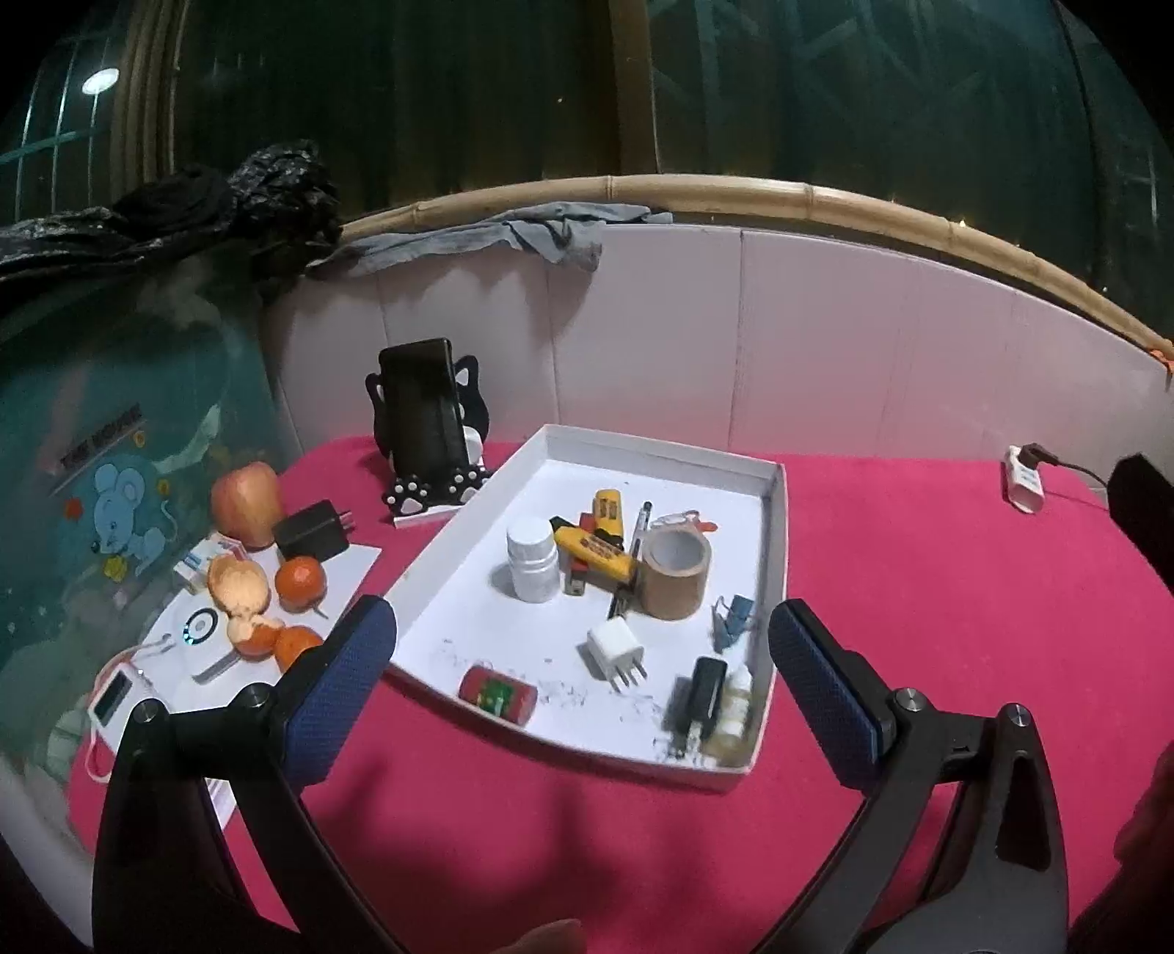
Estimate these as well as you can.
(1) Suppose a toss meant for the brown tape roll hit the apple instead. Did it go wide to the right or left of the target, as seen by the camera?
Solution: left
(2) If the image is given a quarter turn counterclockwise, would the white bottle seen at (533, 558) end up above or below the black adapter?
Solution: above
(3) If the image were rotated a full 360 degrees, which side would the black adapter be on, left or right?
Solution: left
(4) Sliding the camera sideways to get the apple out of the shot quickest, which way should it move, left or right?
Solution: right
